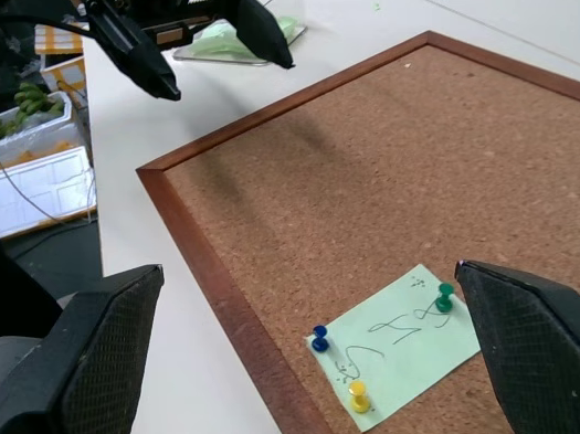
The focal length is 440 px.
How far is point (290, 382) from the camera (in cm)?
19.4
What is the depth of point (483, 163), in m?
0.26
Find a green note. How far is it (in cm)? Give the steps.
Position in the image: (394, 342)
Edge pixels: (367, 299), (426, 389)
Size in the image = sqrt((426 - 367)^2 + (389 - 299)^2) = 108 px
Physical size: about 4.9 cm
Distance from the camera = focal length * physical size / size in the image = 440 * 4.9 / 108 = 20.0 cm
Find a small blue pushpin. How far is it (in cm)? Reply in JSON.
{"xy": [320, 345], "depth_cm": 20.1}
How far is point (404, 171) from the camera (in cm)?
27.3
